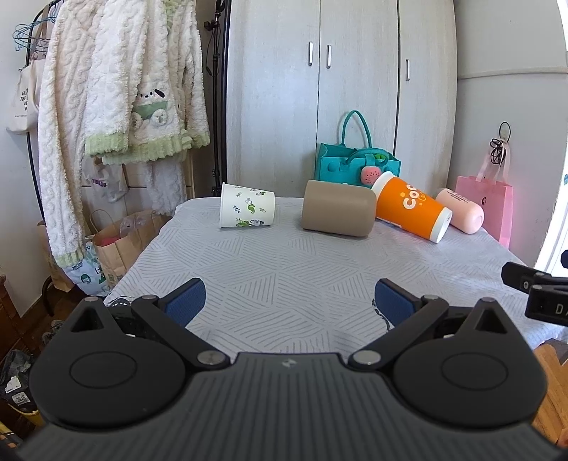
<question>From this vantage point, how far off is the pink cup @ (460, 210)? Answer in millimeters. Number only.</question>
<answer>420</answer>
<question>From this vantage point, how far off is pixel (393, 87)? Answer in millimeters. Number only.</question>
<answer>948</answer>
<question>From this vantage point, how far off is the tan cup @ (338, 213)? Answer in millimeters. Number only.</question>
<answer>373</answer>
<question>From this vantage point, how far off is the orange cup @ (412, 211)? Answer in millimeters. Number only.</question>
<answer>389</answer>
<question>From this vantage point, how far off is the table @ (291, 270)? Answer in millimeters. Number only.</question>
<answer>307</answer>
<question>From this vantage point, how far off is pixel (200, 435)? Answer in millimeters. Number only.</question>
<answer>34</answer>
